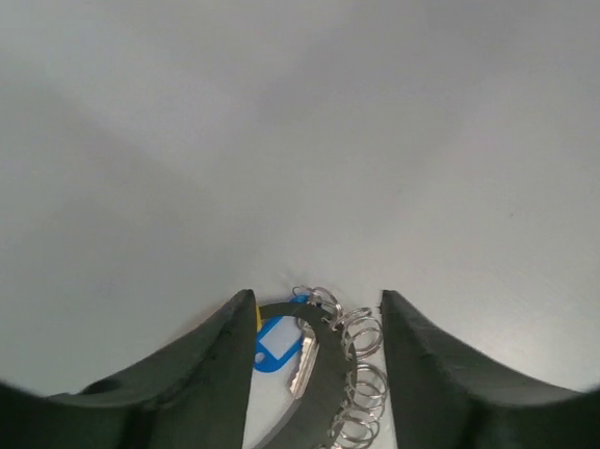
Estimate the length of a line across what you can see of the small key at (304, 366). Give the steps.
Real span ≈ 3.7 cm
Opposite edges: (299, 398), (311, 327)
Span in the image = √((311 - 299)² + (398 - 327)²) = 72 px
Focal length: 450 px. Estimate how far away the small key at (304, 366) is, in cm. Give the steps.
Depth = focal length × real span / span in the image = 450 × 3.7 / 72 = 23.1 cm
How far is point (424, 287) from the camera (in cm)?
25.5
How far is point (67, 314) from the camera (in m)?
0.23
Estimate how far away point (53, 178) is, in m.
0.25
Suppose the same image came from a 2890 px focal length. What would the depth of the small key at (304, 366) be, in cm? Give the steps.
Depth = focal length × real span / span in the image = 2890 × 3.7 / 72 = 148.5 cm
